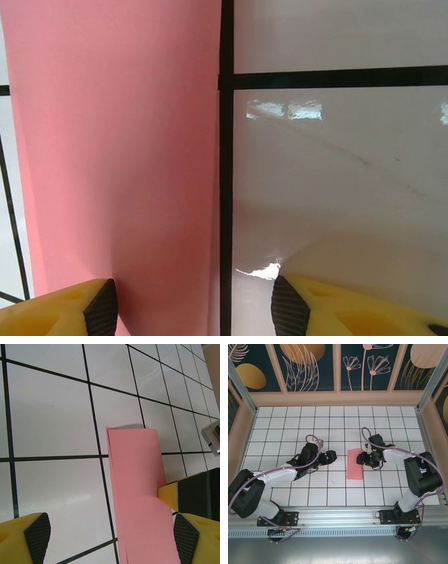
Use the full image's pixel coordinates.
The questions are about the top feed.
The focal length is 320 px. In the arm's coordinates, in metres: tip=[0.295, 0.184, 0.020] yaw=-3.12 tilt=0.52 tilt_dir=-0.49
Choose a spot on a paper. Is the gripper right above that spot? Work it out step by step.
Paper: pixel (108, 156)
Spot straight below the gripper: (209, 276)
Gap right in the image ~ -0.032 m
Gap up in the image ~ 0.039 m
Image right, in the arm's axes = (cos(yaw), sin(yaw)) = (cos(-3.12), sin(-3.12)) = (-1.000, -0.022)
Image up, in the arm's axes = (-sin(yaw), cos(yaw)) = (0.022, -1.000)
Move = gap right * image right + gap up * image up = -0.032 * (-1.000, -0.022) + 0.039 * (0.022, -1.000) = (0.033, -0.038) m
Target = tip + move = (0.295, 0.184) + (0.033, -0.038) = (0.328, 0.146) m
Distance to move = sqrt(0.033**2 + (-0.038)**2) = 0.050 m
Lined up (within 0.02 m)? 0.050 >= 0.02, so no
